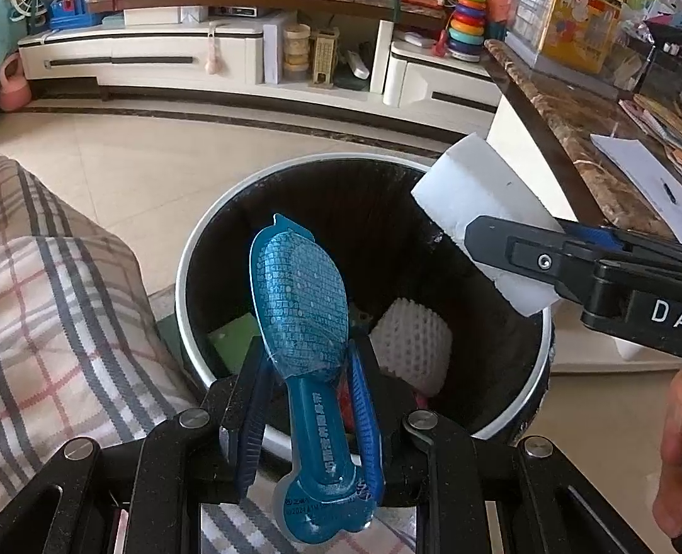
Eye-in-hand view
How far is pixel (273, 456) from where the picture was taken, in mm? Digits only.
149
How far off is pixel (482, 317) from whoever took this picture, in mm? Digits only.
254
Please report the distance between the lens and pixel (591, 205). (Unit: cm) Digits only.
42.3
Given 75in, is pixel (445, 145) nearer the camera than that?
Yes
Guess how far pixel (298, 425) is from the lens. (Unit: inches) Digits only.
3.8
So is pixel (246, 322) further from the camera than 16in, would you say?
No
